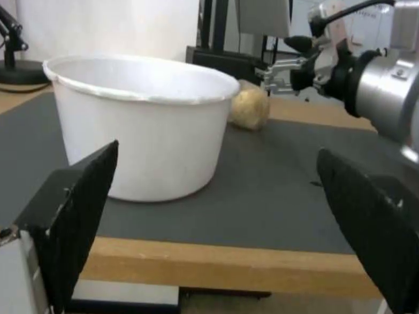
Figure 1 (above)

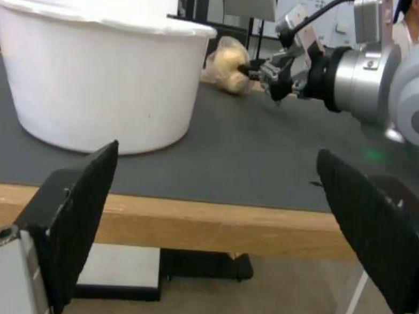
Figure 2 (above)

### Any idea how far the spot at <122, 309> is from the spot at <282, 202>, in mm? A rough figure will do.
Between the spot at <122, 309> and the spot at <282, 202>, the distance is 1072 mm.

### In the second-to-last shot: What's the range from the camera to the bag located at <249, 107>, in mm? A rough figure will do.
The bag located at <249, 107> has a depth from the camera of 499 mm.

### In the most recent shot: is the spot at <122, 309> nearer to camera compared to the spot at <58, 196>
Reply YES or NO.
NO

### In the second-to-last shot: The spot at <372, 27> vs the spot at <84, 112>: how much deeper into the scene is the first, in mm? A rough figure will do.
Measured from the camera, the spot at <372, 27> sits behind the spot at <84, 112> by 2725 mm.

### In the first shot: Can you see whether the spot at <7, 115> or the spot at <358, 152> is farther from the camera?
Looking at the spot at <7, 115> and the spot at <358, 152>, the one further back is the spot at <358, 152>.

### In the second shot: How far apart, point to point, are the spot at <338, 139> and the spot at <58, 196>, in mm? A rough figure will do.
As the crow flies, the spot at <338, 139> to the spot at <58, 196> is 401 mm.

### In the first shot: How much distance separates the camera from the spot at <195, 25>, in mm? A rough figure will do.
From the lens, the spot at <195, 25> is about 803 mm away.

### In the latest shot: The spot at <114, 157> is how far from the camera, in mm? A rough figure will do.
From the lens, the spot at <114, 157> is about 123 mm away.

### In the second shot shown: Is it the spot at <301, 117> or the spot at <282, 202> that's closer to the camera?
Checking the spot at <301, 117> against the spot at <282, 202>, the one with less depth is the spot at <282, 202>.

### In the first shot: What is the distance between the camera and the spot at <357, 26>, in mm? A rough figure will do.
The spot at <357, 26> appears at a camera distance of 2914 mm.

